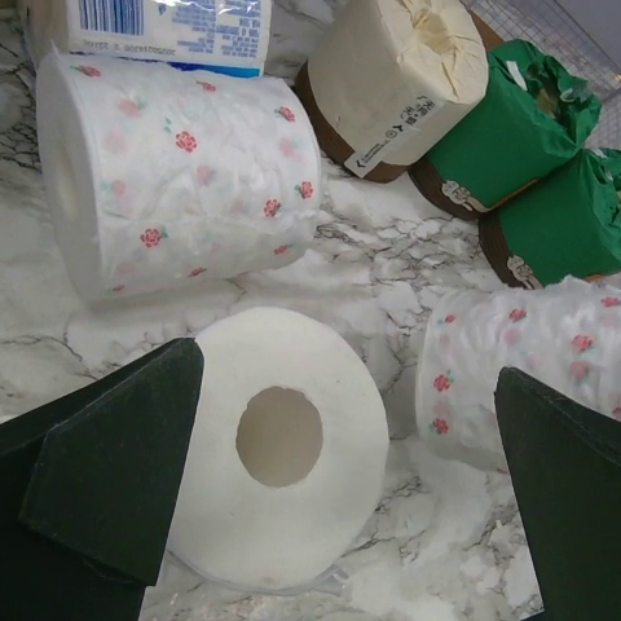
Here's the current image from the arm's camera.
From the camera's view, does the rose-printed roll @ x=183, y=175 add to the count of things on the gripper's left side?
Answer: yes
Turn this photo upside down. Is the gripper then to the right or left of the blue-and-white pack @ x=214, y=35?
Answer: left
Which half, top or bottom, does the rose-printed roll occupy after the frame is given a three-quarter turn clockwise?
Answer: bottom
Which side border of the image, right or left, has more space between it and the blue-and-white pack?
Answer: right
